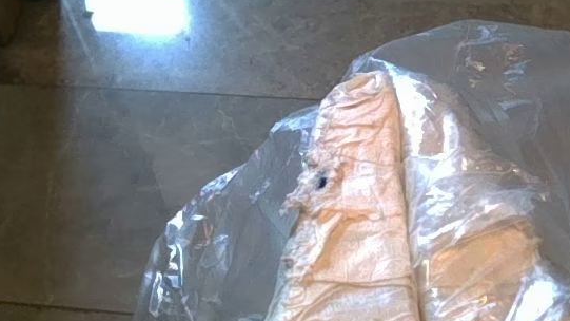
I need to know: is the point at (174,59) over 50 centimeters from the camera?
yes

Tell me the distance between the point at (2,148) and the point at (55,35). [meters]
0.248 meters

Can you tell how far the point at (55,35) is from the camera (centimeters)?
118.8 centimeters

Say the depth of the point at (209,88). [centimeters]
107.5 centimeters

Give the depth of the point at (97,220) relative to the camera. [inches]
37.0 inches

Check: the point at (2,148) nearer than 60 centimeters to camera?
no

